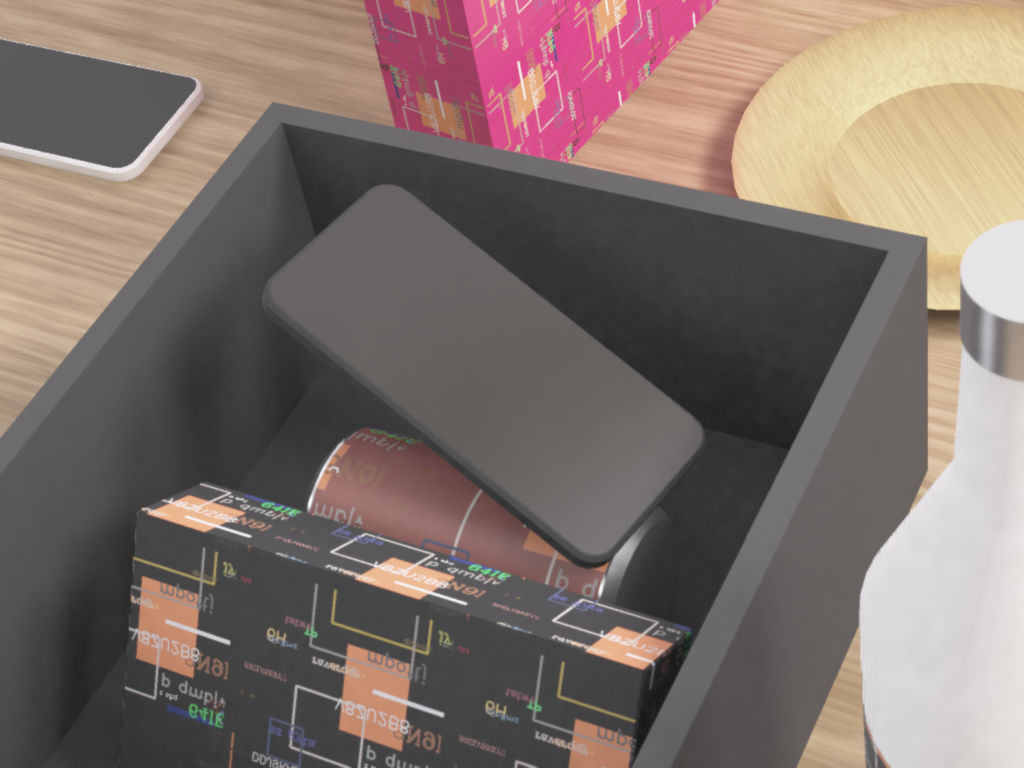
**Question:** Need depth of the surface at <610, 766> from the camera. (Unit: centimetres)
**Answer:** The surface at <610, 766> lies at roughly 60.1 cm from the camera.

**Question:** How far is the surface at <405, 100> from where the picture was taken? (Unit: centimetres)
**Answer:** The surface at <405, 100> lies at roughly 86.7 cm from the camera.

**Question:** Which one is deeper in the image, the surface at <707, 427> or the surface at <633, 437>?
**Answer:** Seen from the camera, of the surface at <633, 437> and the surface at <707, 427> the further one is the surface at <707, 427>.

**Question:** Is the surface at <965, 144> or the surface at <546, 734> the nearer one?
**Answer:** Of the surface at <965, 144> and the surface at <546, 734>, nearest the camera position is the surface at <546, 734>.

**Question:** the depth at the phone located at <486, 374>? (Unit: centimetres)
**Answer:** Relative to the camera, the phone located at <486, 374> sits at a depth of 67.8 cm.

**Question:** distance camera the surface at <640, 691>
(Unit: centimetres)
**Answer:** The camera is separated from the surface at <640, 691> by 59.1 cm.

